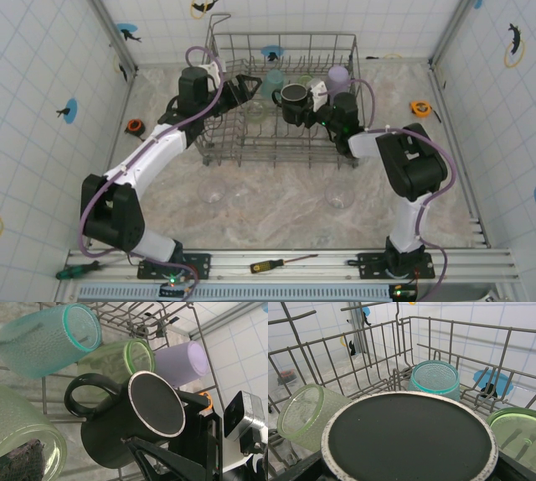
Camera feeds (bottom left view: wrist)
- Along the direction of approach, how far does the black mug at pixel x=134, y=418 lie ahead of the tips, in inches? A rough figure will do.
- Approx. 4 inches.
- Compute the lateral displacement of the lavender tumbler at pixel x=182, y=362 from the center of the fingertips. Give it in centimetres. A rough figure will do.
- Best guess: 5 centimetres right.
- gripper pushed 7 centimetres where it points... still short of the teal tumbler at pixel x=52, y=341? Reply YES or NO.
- YES
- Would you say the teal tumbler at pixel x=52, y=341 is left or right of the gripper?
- I'd say left.
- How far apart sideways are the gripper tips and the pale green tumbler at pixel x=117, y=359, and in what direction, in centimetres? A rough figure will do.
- About 5 centimetres left.
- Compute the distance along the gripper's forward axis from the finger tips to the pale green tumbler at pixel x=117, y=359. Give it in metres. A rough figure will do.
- That'd be 0.21 metres.
